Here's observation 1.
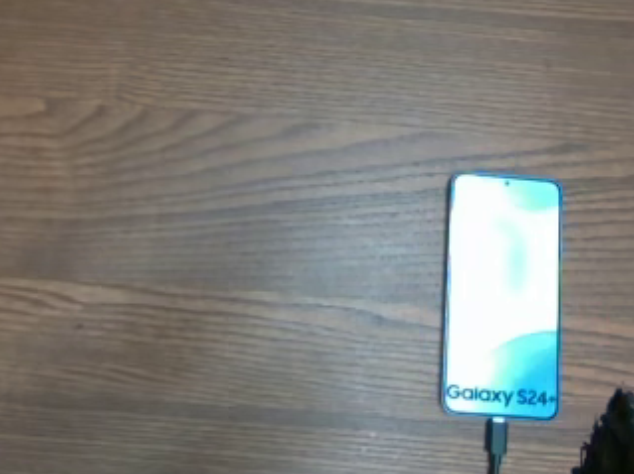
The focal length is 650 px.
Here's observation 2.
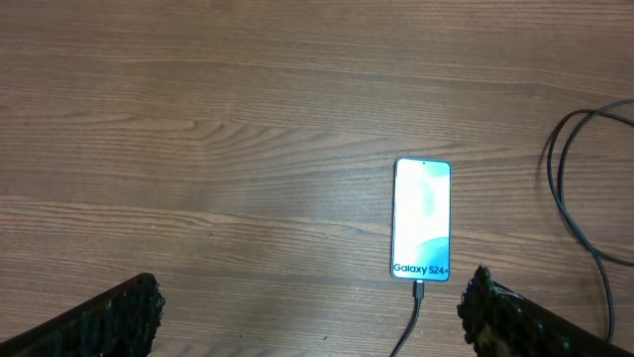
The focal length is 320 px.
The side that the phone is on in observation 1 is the right.
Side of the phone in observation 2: right.
